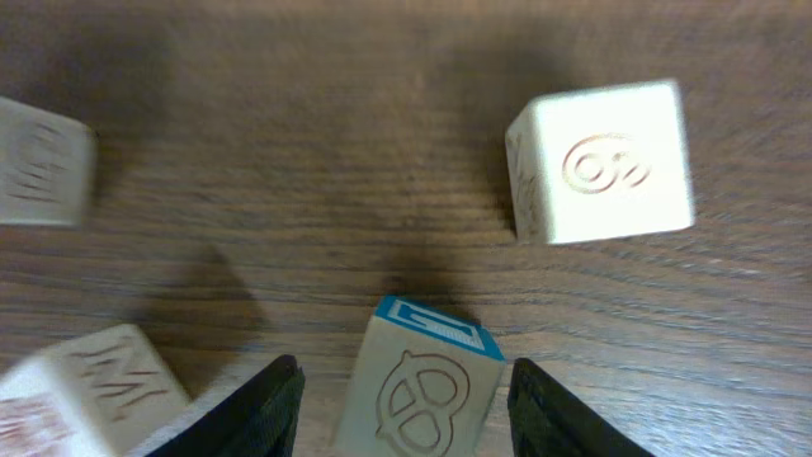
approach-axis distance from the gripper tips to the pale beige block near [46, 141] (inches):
1.6
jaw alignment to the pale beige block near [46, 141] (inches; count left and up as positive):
3.9, 1.8
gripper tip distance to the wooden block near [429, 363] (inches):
0.4
